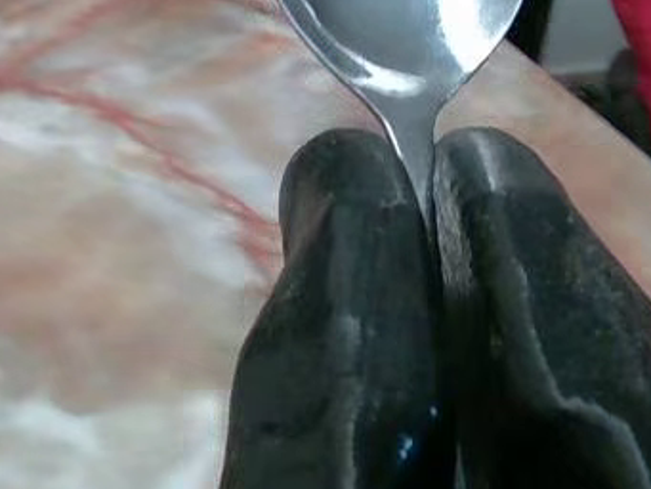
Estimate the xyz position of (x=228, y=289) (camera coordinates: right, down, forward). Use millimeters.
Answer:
(-37, 16, 288)

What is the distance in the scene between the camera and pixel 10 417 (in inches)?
9.45

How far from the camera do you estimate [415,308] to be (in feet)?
0.216

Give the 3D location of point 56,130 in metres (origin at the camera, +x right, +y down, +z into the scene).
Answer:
(-0.133, -0.056, 0.370)

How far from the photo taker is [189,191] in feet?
1.097

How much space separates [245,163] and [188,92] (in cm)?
7.8

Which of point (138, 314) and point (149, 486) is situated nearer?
point (149, 486)

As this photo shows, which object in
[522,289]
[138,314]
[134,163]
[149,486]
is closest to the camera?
[522,289]

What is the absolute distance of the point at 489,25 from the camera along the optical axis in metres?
0.107

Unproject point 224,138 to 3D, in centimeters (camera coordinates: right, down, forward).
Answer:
(-4.9, -5.2, 36.8)

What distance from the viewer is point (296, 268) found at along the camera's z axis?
0.071 meters

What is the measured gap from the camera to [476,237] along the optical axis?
0.073 m

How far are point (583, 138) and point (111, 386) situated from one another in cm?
26.1

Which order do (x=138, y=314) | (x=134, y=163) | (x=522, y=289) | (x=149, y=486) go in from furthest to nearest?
(x=134, y=163)
(x=138, y=314)
(x=149, y=486)
(x=522, y=289)

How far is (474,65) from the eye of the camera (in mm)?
107

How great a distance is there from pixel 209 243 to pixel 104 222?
0.047 metres

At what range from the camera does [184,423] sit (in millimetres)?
241

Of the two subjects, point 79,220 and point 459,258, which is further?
point 79,220

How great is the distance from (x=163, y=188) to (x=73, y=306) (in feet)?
0.256

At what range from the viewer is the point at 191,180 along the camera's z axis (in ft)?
1.117

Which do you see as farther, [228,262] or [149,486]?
[228,262]

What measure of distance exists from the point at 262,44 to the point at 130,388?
0.266 m

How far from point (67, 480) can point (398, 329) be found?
0.189m
